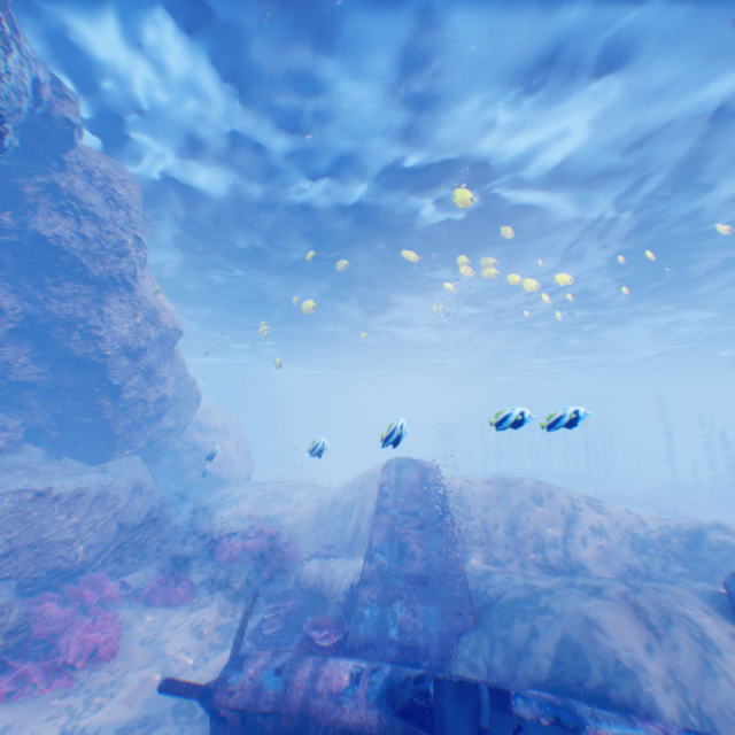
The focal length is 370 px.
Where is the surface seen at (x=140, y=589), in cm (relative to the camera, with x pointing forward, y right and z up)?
(1106, -683, -669)

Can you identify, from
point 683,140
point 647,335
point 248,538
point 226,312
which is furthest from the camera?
point 647,335

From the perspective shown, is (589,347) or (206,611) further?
(589,347)

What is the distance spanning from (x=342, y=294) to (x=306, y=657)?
18072 mm

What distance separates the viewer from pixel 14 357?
34.5 feet

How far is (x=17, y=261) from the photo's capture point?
32.5 ft

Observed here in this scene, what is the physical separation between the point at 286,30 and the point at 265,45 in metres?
0.59

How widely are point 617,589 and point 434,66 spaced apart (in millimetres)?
11009

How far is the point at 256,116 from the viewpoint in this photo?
376 inches

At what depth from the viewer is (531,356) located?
3766 cm

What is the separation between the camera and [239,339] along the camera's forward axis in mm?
33125

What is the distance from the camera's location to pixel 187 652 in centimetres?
879

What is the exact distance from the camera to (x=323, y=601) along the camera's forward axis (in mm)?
9648

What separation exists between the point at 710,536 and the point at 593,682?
597 cm

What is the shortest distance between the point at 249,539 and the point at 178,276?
14.1 m

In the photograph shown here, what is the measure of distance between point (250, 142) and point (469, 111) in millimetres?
5991

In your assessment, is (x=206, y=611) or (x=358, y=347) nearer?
(x=206, y=611)

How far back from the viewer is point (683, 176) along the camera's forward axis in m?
11.4

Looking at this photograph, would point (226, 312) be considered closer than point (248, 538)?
No

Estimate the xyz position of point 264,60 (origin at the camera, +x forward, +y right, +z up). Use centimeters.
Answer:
(809, -226, 677)

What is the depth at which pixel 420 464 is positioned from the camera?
11.5 metres

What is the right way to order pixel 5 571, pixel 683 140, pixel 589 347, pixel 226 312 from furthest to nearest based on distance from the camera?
pixel 589 347 → pixel 226 312 → pixel 683 140 → pixel 5 571

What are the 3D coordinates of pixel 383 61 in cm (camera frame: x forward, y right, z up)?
(806, 34, 671)
